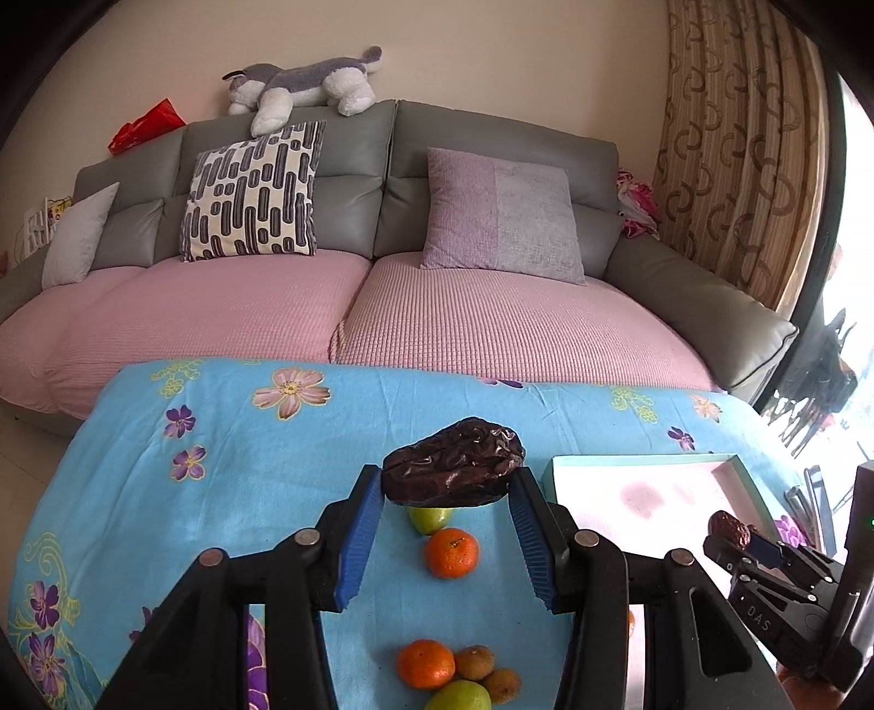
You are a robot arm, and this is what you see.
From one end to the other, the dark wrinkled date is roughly 0.05 m.
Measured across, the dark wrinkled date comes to 0.03 m.
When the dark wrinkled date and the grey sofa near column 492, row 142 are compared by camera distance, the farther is the grey sofa.
